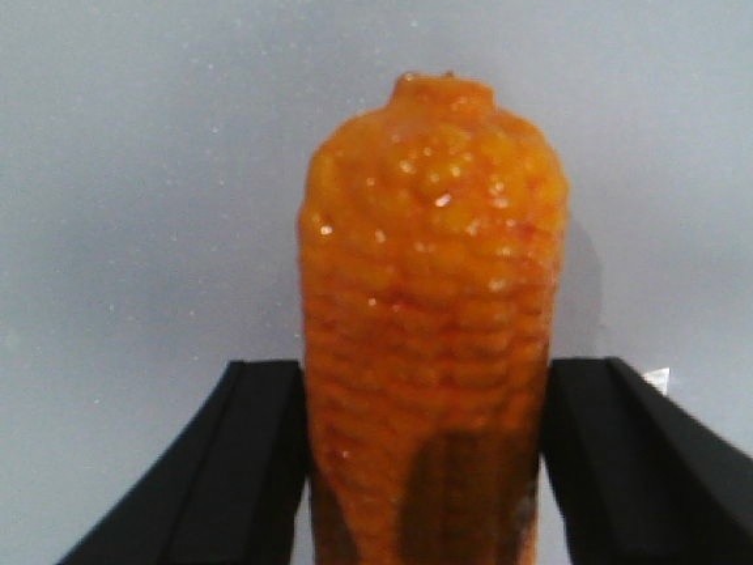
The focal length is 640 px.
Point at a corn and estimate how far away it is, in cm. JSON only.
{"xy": [434, 211], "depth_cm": 8.7}
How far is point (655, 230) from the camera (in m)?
0.128
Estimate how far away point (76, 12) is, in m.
0.132
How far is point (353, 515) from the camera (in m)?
0.099
